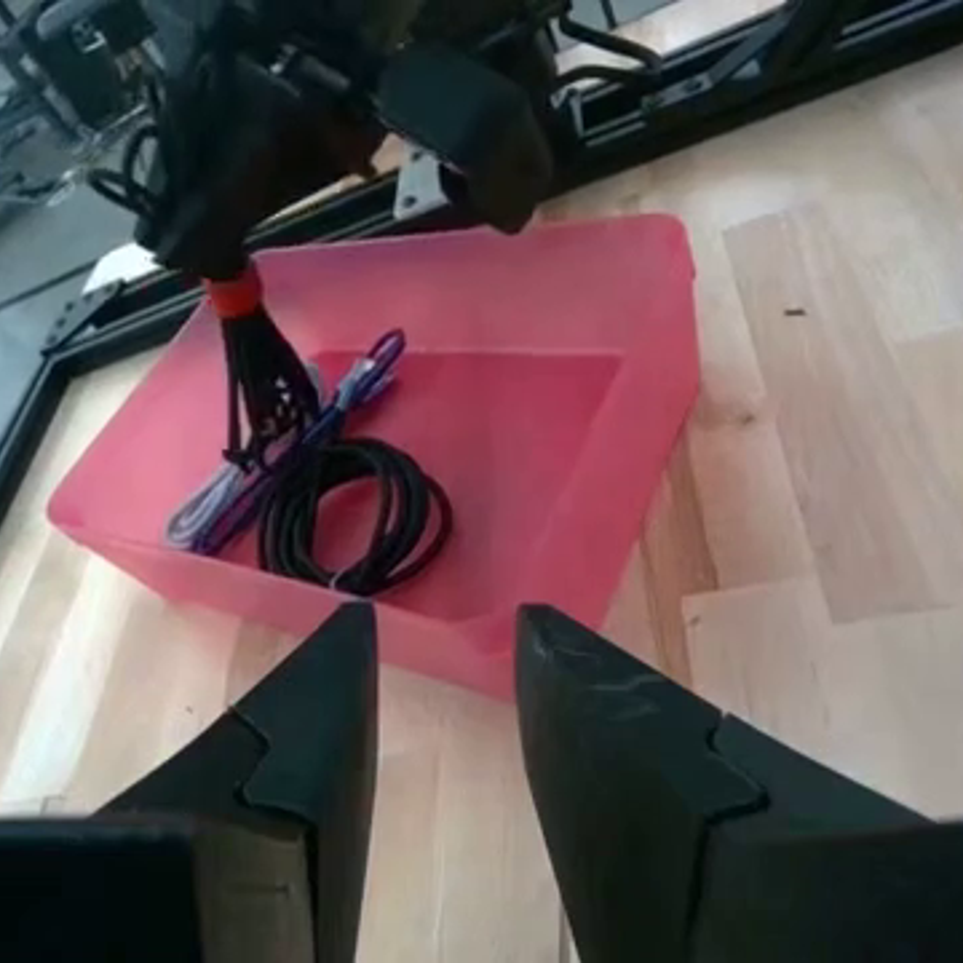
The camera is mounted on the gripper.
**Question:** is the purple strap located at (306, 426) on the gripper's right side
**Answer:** no

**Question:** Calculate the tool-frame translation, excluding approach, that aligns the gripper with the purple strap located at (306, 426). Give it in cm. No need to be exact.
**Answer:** Aligning the claw with the purple strap located at (306, 426) in the tool frame takes 4 centimeters to the left and 6 centimeters down.

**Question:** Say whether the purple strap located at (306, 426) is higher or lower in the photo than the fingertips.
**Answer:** In the photo, the purple strap located at (306, 426) appears higher than the fingertips.

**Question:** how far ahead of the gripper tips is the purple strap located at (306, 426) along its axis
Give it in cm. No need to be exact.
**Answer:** In the pointing direction, the distance still to close between the jaws and the purple strap located at (306, 426) is 30 centimeters.

